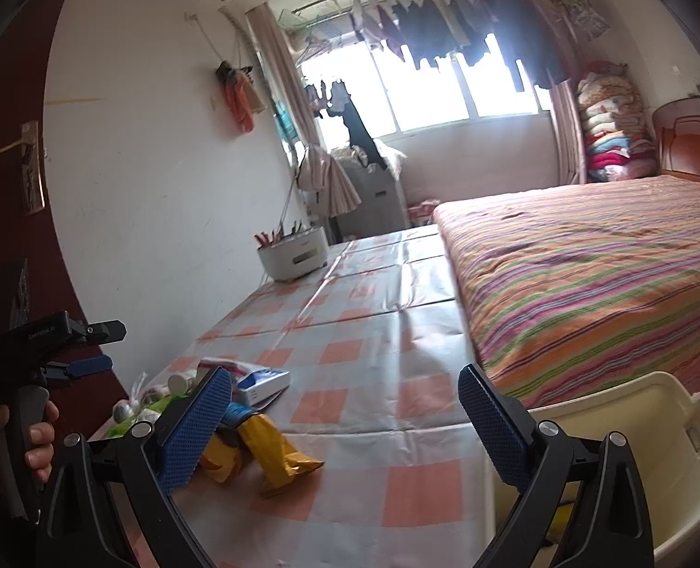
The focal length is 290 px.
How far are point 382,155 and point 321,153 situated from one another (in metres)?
0.474

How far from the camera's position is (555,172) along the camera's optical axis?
2176 millimetres

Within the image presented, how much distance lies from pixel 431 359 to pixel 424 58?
2.597 m

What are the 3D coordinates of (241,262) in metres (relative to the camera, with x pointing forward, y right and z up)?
(1.120, -0.445, 0.091)

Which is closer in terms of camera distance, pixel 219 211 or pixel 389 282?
pixel 389 282

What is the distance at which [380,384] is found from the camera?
0.999 ft

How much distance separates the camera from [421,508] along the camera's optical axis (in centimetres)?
15.0

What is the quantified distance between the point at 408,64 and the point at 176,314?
2.634 meters

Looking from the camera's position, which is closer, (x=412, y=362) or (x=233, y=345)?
(x=412, y=362)

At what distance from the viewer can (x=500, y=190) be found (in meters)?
2.425

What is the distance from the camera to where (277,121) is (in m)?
1.615

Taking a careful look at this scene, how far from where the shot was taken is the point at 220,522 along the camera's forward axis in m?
0.159

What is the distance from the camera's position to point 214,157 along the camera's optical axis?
102.3 centimetres

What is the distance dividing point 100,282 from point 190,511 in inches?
25.03

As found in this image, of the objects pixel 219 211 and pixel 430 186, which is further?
pixel 430 186

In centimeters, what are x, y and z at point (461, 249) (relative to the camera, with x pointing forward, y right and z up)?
(72.7, 30.0, 9.4)

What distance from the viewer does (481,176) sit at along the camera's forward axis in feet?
7.980

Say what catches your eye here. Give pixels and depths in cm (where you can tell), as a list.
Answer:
- yellow wrapper (279, 452): 19.2 cm
- striped bed (599, 284)
